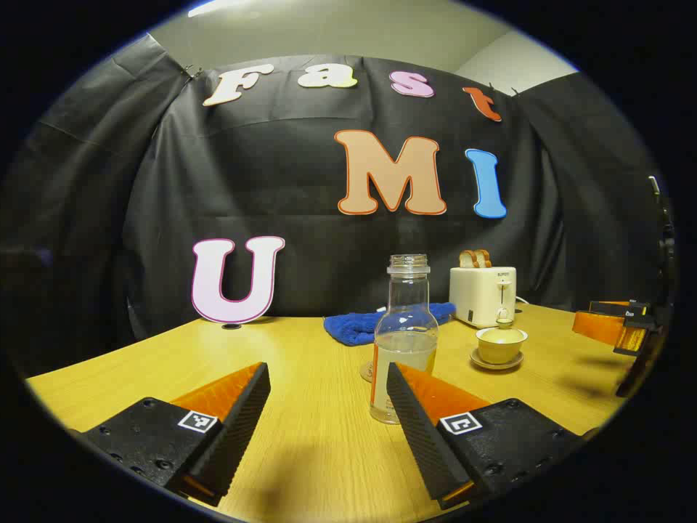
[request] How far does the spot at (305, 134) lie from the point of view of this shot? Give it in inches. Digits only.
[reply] 25.4
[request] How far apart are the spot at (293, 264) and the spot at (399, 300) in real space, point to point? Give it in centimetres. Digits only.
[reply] 51.2
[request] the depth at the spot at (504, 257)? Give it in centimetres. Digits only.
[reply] 70.7
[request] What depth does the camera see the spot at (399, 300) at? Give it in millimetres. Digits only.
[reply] 194
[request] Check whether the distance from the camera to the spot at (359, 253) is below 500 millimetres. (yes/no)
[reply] No.
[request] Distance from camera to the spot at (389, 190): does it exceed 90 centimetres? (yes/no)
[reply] No.
